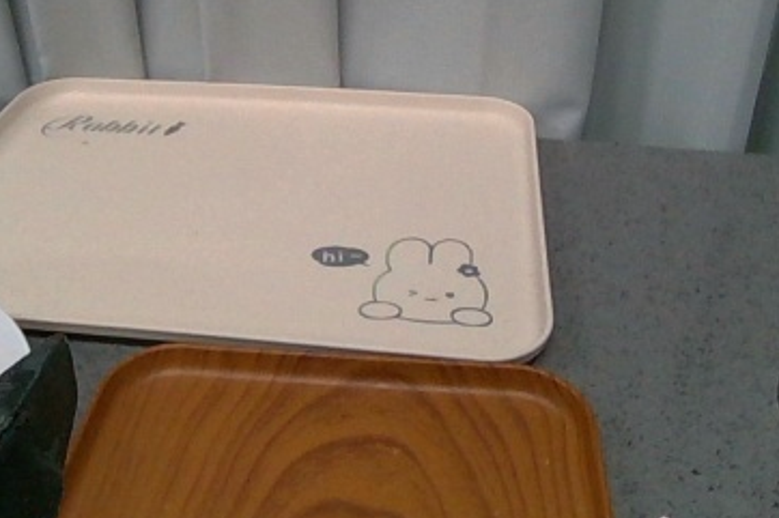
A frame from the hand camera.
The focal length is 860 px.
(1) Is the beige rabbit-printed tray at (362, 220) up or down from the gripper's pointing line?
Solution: down
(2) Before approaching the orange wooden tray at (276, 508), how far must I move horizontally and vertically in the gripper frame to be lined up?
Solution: 3.5cm left, 22.1cm down
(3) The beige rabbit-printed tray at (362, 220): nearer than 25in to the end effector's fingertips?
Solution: yes
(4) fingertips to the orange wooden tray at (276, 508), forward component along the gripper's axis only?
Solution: 15.1cm
